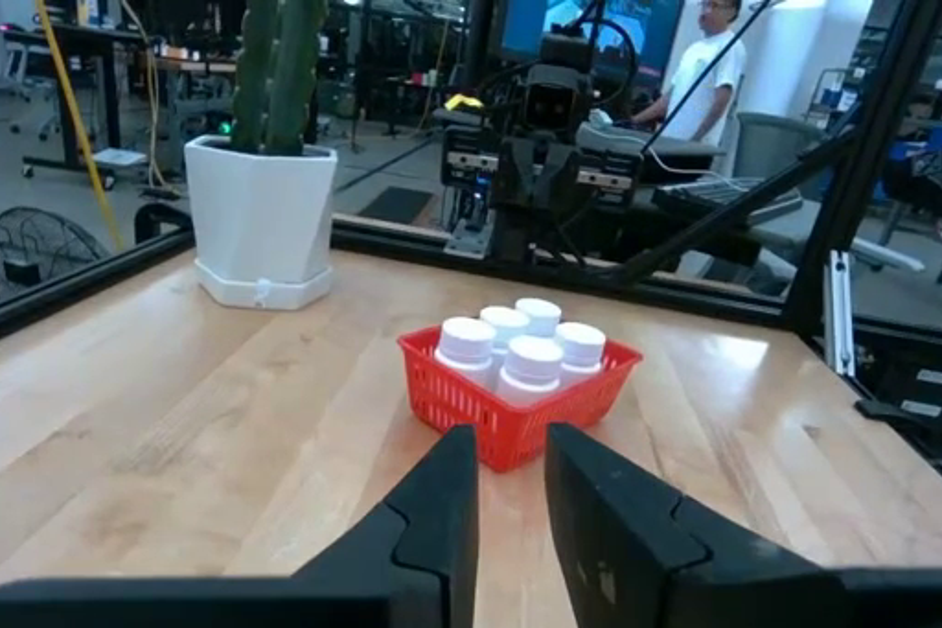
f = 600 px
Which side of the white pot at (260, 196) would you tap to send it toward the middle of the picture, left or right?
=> Left
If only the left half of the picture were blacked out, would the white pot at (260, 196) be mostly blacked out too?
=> Yes
